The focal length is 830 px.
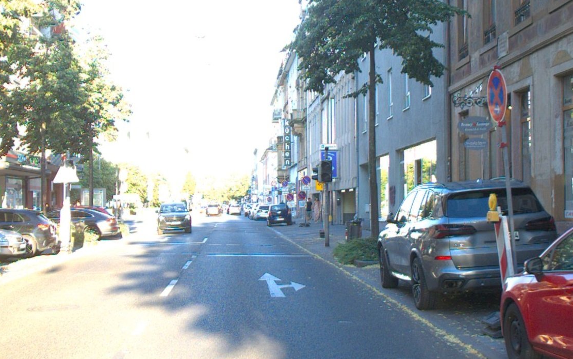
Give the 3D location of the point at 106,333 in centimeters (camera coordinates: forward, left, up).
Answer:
(961, 210, -172)

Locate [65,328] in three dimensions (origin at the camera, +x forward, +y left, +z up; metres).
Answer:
(10.32, 2.77, -1.78)

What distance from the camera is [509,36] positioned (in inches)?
810

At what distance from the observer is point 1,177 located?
4447 cm

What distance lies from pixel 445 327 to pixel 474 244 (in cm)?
134

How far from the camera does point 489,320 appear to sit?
32.2 feet

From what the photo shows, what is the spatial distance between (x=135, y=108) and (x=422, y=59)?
24629 mm

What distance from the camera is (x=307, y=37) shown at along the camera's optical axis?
22594 mm

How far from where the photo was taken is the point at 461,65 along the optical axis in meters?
24.9

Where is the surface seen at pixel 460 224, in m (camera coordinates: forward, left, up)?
(11.47, -2.37, -0.59)

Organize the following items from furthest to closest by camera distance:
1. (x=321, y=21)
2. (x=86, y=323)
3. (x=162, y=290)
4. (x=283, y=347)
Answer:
(x=321, y=21), (x=162, y=290), (x=86, y=323), (x=283, y=347)

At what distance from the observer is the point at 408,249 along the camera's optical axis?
37.6ft

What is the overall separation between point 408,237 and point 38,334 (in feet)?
16.7

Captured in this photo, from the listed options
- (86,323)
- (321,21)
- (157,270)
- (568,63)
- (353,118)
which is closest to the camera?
(86,323)

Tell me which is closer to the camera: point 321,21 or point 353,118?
point 321,21

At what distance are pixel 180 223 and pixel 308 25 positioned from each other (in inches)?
982

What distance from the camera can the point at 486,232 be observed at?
37.2ft

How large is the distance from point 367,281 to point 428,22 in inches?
370

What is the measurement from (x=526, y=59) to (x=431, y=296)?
371 inches

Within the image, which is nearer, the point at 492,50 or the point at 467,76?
the point at 492,50

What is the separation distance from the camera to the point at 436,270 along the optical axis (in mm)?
11566

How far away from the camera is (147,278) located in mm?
16998

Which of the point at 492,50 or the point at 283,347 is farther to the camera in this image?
the point at 492,50
